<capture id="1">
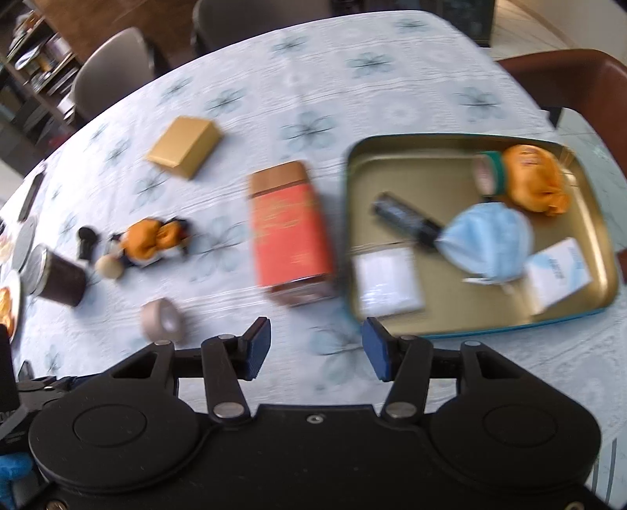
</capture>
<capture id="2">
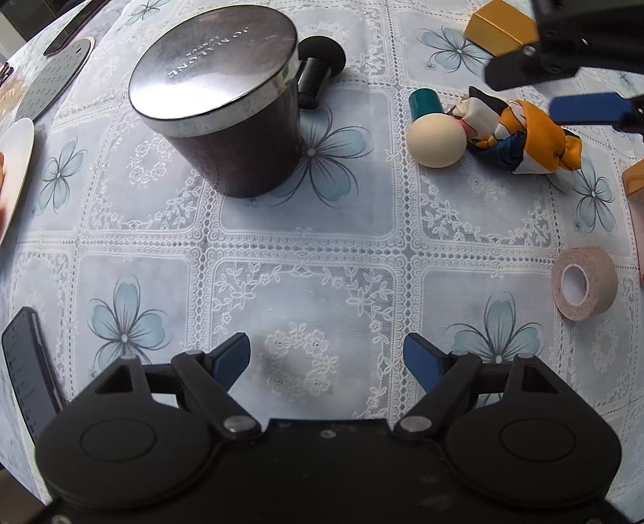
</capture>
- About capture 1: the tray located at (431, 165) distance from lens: 12.2 in
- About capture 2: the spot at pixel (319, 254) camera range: 7.2 in
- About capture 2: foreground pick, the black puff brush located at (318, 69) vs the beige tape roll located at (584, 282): the beige tape roll
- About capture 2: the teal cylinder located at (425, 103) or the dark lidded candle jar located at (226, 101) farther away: the teal cylinder
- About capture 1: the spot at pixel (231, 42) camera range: 34.8 in
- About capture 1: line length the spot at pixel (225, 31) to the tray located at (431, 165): 40.8 in
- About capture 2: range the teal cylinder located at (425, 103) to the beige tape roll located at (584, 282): 6.4 in
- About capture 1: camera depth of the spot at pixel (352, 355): 10.2 in
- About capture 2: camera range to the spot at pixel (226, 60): 3.9 in
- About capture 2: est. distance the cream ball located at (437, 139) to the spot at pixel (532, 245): 4.1 in
